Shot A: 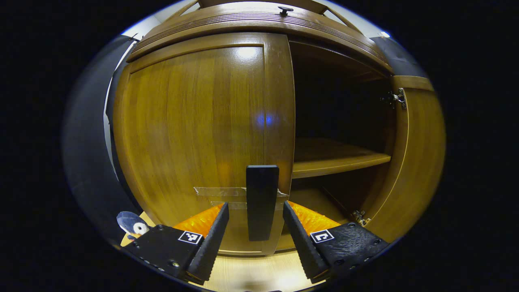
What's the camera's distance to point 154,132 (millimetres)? 122
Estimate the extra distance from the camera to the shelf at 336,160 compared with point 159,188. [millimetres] 48
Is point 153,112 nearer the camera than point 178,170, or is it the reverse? point 153,112
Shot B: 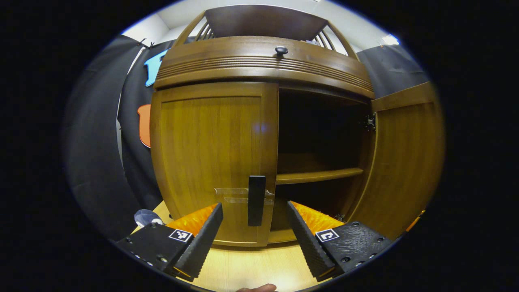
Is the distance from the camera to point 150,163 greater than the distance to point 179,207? Yes.
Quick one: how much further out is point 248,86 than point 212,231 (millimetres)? 126
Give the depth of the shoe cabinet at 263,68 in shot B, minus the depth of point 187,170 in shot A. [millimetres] 68
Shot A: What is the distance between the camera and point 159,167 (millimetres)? 135
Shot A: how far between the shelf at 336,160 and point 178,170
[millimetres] 242
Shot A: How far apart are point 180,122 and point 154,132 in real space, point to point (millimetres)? 42
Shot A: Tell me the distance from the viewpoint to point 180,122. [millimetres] 127
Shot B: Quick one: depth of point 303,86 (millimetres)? 237
